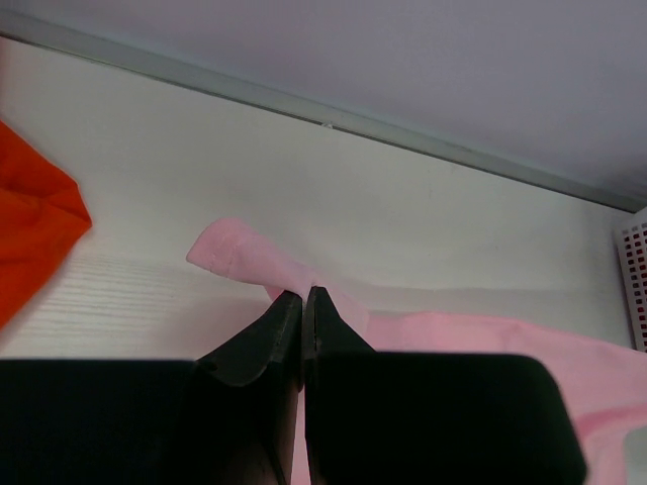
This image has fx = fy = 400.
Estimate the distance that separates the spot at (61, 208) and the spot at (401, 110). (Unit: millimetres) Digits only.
316
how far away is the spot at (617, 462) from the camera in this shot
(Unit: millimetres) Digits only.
381
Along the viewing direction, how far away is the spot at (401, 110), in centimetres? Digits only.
40.5
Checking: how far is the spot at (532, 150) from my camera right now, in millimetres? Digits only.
475
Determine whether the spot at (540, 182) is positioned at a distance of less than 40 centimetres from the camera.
nope
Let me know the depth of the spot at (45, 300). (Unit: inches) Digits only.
9.9
